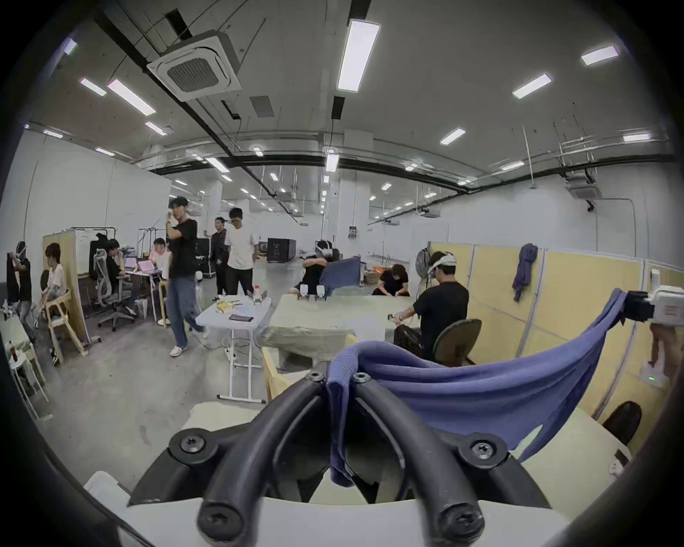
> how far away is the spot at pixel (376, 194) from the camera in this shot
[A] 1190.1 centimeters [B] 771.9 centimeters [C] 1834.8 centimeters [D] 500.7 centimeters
B
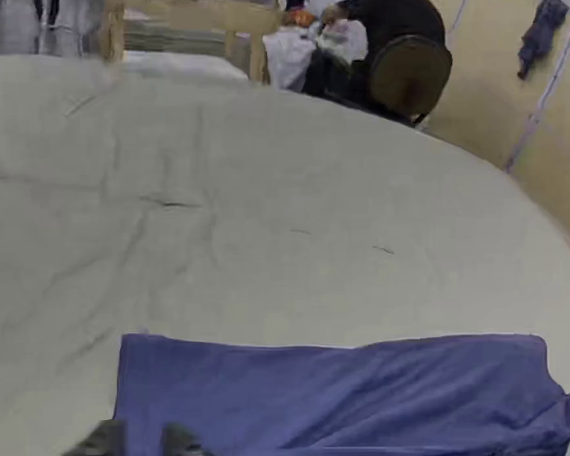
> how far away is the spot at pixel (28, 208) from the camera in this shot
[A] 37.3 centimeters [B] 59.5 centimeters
A
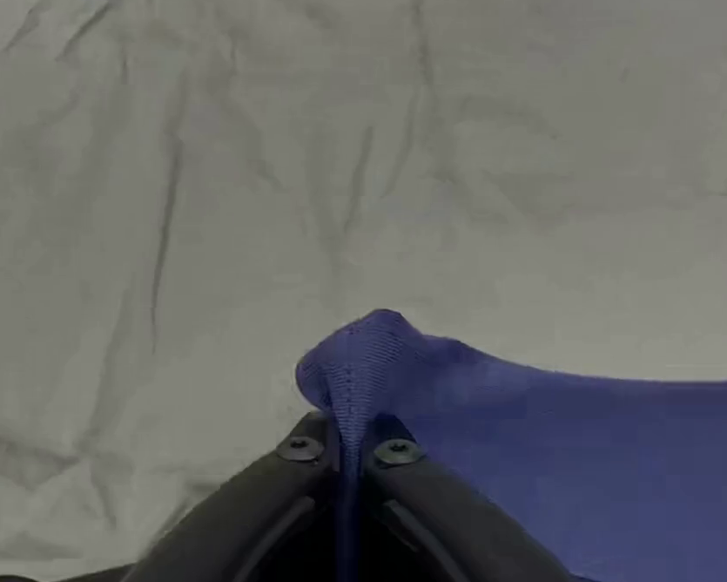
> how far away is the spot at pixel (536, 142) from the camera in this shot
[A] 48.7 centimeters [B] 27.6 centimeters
B
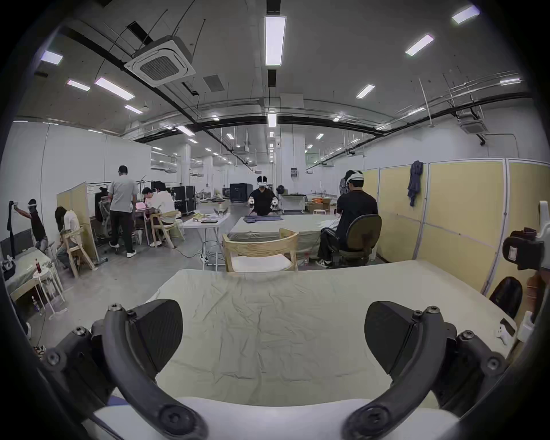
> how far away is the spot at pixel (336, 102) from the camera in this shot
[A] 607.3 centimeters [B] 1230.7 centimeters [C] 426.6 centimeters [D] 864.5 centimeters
A
